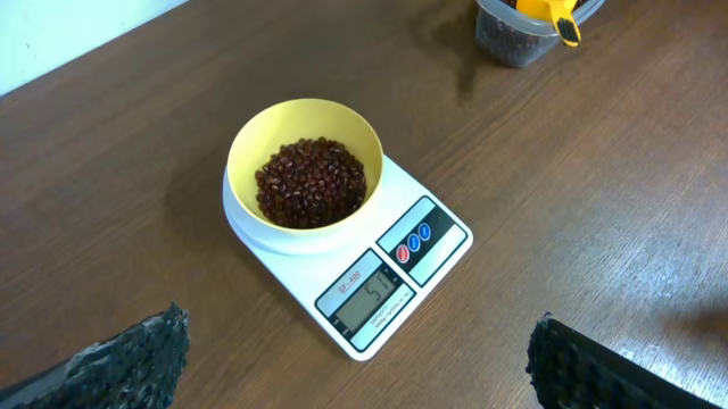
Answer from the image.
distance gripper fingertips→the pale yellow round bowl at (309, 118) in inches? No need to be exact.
roughly 10 in
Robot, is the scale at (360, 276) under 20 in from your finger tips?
yes
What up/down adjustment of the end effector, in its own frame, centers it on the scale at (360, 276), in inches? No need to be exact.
down: 5 in
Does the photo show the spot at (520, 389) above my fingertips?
no
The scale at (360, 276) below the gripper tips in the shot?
no
